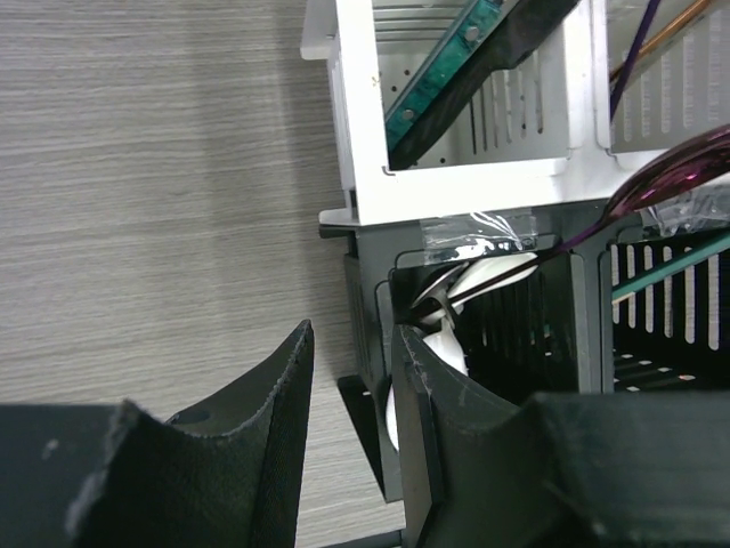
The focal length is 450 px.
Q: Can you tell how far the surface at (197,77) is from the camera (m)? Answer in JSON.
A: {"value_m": 0.259}
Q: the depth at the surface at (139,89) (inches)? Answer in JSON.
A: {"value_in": 10.0}
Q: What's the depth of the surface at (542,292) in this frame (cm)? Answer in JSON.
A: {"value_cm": 19.9}
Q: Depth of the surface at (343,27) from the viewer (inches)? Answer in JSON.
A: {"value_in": 5.9}
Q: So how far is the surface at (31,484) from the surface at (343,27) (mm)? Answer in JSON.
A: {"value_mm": 156}
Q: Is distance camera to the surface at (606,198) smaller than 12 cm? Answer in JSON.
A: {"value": false}
